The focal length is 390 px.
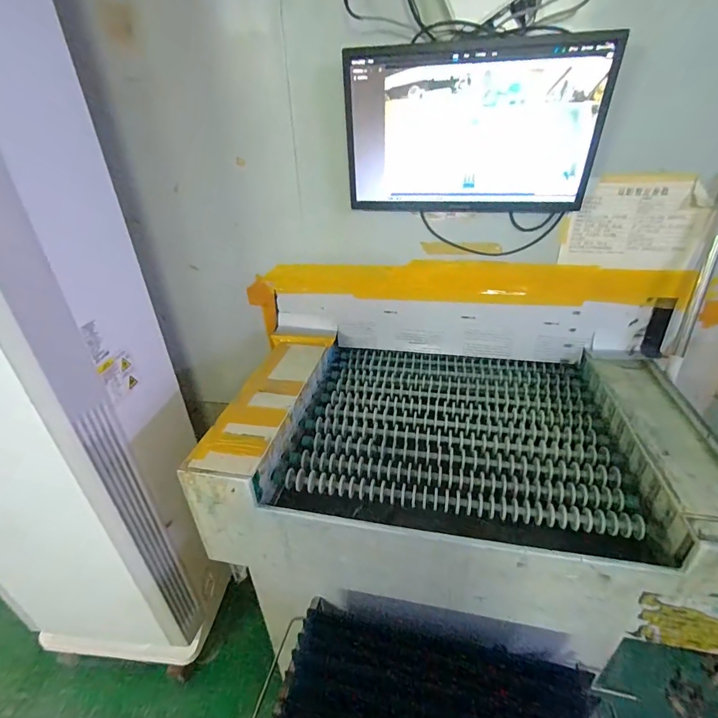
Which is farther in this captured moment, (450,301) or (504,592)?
(450,301)

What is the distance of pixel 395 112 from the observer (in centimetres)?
84.8

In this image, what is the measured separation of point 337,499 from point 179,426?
2.327ft

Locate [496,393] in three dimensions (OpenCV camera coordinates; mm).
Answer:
(377, 93, 1077)

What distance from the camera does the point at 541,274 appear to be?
3.406ft

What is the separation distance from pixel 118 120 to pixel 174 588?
1.37m

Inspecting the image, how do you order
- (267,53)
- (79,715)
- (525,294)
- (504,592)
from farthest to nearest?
(79,715) > (525,294) > (267,53) > (504,592)

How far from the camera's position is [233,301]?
4.117ft

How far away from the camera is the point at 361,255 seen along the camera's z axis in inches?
43.65

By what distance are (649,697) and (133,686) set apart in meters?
1.62

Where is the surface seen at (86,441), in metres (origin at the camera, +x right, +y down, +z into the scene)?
(-0.635, 0.192, 0.917)

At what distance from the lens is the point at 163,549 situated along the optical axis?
119.4 cm

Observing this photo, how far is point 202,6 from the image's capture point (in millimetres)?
883

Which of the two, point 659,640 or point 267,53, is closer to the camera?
point 659,640

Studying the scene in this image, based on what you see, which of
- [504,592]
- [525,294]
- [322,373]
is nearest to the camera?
[504,592]

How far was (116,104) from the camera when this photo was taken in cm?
102.3

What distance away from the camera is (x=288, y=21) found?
0.86 metres

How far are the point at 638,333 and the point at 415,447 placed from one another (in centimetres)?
73.8

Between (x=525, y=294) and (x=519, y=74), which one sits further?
(x=525, y=294)

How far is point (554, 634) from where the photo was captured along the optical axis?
796 mm

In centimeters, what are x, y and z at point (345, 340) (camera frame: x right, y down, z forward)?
(-4.1, -5.8, 124.9)

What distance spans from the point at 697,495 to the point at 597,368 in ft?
1.45

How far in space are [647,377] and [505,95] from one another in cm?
75.5
